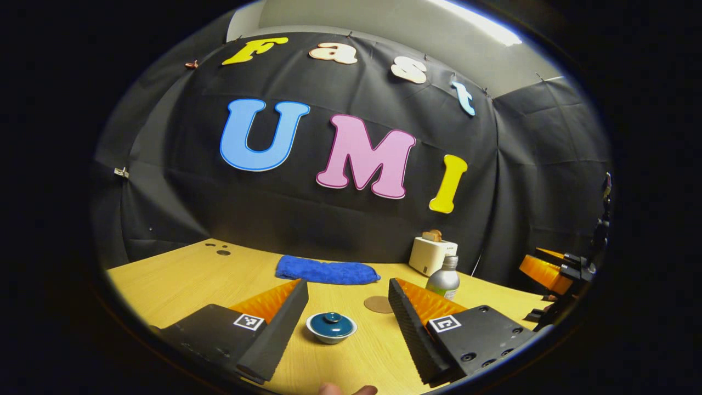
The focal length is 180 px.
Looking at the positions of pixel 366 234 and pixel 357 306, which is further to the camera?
pixel 366 234

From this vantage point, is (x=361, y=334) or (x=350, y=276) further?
(x=350, y=276)

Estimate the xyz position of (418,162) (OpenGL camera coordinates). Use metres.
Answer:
(0.282, 0.197, -0.738)

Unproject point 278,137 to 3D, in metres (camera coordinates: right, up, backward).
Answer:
(-0.287, 0.275, -0.586)

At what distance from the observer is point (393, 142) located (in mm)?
693

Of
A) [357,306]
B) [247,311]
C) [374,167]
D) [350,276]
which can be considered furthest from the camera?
[374,167]

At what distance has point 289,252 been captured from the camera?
664 millimetres

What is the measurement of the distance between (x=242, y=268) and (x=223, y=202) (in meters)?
0.331

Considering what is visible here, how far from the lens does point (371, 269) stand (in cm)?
59.4

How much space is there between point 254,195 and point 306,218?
0.234 meters

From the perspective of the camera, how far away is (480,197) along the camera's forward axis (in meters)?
0.804

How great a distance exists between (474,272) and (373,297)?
82.9cm

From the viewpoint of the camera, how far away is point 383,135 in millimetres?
694

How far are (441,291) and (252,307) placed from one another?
29.2cm

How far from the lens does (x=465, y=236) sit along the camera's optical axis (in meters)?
0.810

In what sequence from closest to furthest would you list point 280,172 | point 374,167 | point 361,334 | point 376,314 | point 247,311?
point 247,311 → point 361,334 → point 376,314 → point 280,172 → point 374,167

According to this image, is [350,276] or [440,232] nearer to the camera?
[350,276]

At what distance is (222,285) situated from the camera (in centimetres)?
28.8

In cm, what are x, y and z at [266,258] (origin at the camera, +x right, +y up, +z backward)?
(-33.7, -24.5, -58.2)

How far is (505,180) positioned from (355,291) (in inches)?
41.46

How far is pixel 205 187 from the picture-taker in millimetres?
535

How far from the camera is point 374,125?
2.246 ft

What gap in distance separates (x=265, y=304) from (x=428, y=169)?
808mm
